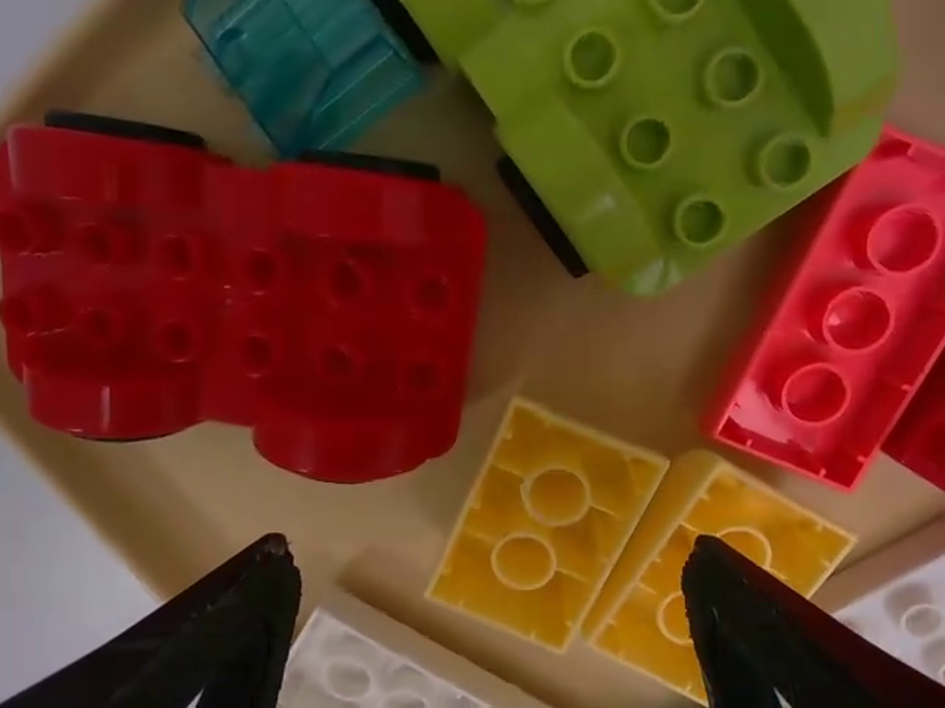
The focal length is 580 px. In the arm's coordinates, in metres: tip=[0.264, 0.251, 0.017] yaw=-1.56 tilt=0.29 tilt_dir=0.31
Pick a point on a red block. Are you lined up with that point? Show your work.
Red block: pixel (293, 301)
Spot straight below the gripper: (497, 508)
Gap right in the picture ≈ -0.037 m
Gap up in the picture ≈ 0.043 m
Picture right, in the arm's axes = (cos(yaw), sin(yaw)) = (cos(-1.56), sin(-1.56)) = (0.011, -1.000)
Picture up, in the arm's axes = (-sin(yaw), cos(yaw)) = (1.000, 0.011)
Move = gap right × picture right + gap up × picture up = -0.037 × (0.011, -1.000) + 0.043 × (1.000, 0.011) = (0.043, 0.037) m
Target = tip + move = (0.264, 0.251) + (0.043, 0.037) = (0.307, 0.288) m
Distance to move = √(0.043² + 0.037²) = 0.057 m
Lined up (within 0.02 m)? 0.057 ≥ 0.02, so no
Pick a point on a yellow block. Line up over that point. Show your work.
Yellow block: pixel (563, 493)
Spot straight below the gripper: (497, 508)
Gap right in the picture ≈ 0.013 m
Gap up in the picture ≈ 0.005 m
Picture right, in the arm's axes = (cos(yaw), sin(yaw)) = (cos(-1.56), sin(-1.56)) = (0.011, -1.000)
Picture up, in the arm's axes = (-sin(yaw), cos(yaw)) = (1.000, 0.011)
Move = gap right × picture right + gap up × picture up = 0.013 × (0.011, -1.000) + 0.005 × (1.000, 0.011) = (0.005, -0.013) m
Target = tip + move = (0.264, 0.251) + (0.005, -0.013) = (0.269, 0.238) m
Distance to move = √(0.005² + (-0.013)²) = 0.014 m
Already lined up (within 0.02 m)? 0.014 < 0.02, so yes
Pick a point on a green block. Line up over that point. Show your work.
Green block: pixel (668, 126)
Spot straight below the gripper: (497, 508)
Gap right in the picture ≈ 0.029 m
Gap up in the picture ≈ 0.073 m
Picture right, in the arm's axes = (cos(yaw), sin(yaw)) = (cos(-1.56), sin(-1.56)) = (0.011, -1.000)
Picture up, in the arm's axes = (-sin(yaw), cos(yaw)) = (1.000, 0.011)
Move = gap right × picture right + gap up × picture up = 0.029 × (0.011, -1.000) + 0.073 × (1.000, 0.011) = (0.073, -0.028) m
Target = tip + move = (0.264, 0.251) + (0.073, -0.028) = (0.337, 0.223) m
Distance to move = √(0.073² + (-0.028)²) = 0.078 m
Already lined up (within 0.02 m)? 0.078 ≥ 0.02, so no
